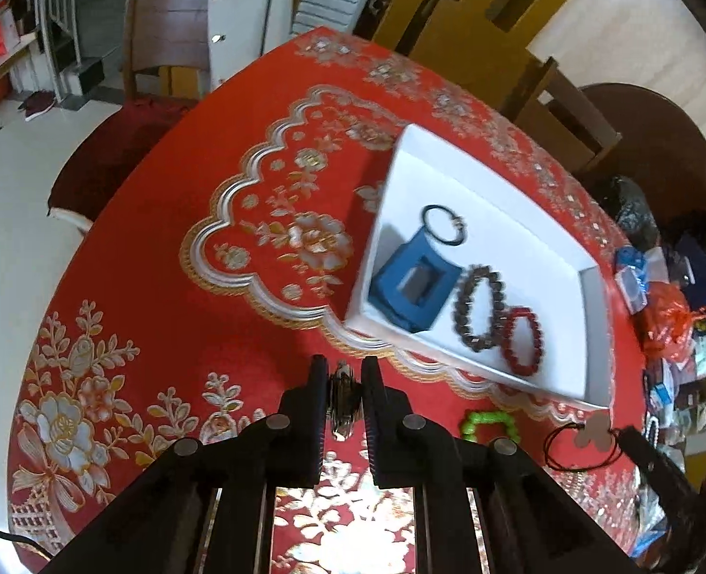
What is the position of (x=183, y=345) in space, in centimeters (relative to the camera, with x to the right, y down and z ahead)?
(-10.0, 3.4, 15.4)

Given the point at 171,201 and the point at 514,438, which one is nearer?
the point at 171,201

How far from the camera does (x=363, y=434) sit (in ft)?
0.565

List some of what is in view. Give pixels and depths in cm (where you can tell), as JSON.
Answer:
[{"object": "dark beaded bracelet", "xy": [461, 312]}, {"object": "green beaded bracelet", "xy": [487, 419]}, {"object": "black ring", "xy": [427, 215]}, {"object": "blue box", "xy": [410, 288], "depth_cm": 20.5}, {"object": "red beaded bracelet", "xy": [507, 339]}, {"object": "pale clover pendant", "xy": [595, 435]}]

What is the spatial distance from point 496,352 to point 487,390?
3.3 cm

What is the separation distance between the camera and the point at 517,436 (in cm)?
20.9

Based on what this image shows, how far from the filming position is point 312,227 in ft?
0.703

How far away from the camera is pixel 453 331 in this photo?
0.726 ft

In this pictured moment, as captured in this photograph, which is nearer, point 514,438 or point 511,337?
point 514,438

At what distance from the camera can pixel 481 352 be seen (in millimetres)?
225

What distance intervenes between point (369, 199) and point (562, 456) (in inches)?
13.10

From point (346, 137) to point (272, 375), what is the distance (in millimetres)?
225

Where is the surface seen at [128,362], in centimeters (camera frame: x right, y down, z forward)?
(-13.3, 4.4, 13.7)

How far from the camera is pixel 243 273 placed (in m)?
0.184

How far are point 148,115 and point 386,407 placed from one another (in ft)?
2.838

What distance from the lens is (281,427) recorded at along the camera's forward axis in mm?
74

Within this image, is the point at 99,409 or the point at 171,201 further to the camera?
the point at 171,201

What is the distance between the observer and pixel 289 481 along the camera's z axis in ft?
0.207
